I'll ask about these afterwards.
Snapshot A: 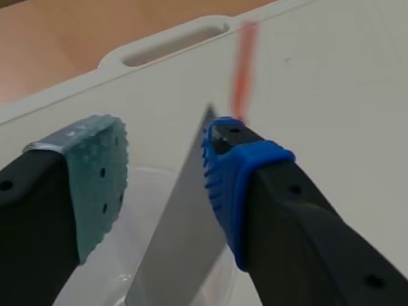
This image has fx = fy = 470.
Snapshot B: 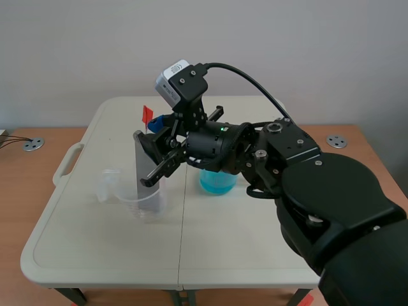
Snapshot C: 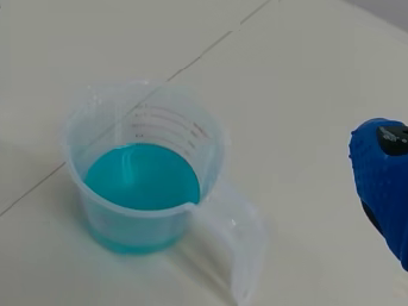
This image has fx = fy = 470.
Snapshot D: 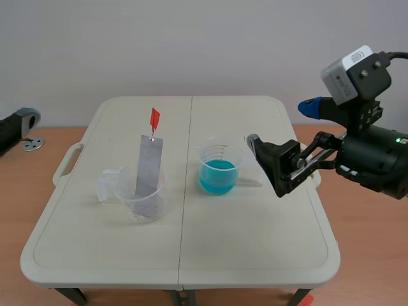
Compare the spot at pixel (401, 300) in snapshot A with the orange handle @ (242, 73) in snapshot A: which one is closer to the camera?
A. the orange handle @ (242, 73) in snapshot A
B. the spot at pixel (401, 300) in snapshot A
B
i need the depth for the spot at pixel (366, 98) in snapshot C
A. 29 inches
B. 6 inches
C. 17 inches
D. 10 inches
C
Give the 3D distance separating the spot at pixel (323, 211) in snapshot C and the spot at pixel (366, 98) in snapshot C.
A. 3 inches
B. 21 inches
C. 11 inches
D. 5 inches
D
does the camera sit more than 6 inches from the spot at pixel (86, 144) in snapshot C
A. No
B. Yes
B
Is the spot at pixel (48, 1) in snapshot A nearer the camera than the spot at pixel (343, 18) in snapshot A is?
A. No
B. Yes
A
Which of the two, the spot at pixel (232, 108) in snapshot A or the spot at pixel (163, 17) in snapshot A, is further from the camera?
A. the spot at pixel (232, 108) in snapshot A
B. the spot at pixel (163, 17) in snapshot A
B
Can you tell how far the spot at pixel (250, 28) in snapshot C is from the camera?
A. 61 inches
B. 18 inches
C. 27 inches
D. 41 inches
B
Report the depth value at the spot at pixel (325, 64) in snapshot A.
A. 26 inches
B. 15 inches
B
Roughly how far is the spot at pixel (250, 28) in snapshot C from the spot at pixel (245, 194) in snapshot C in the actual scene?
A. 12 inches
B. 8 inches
B
